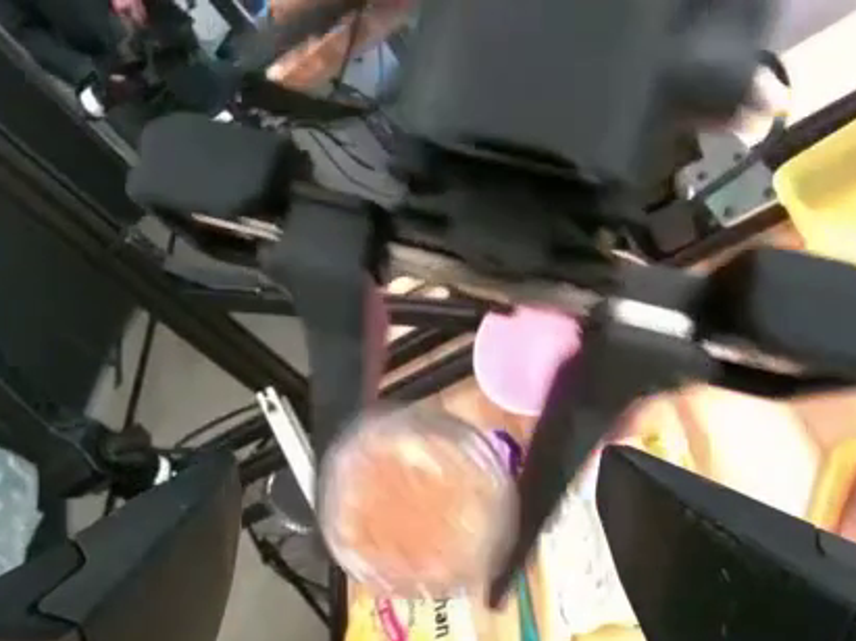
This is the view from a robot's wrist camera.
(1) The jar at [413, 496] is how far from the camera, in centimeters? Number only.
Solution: 12.9
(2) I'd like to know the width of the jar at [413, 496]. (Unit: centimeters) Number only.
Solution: 3.8
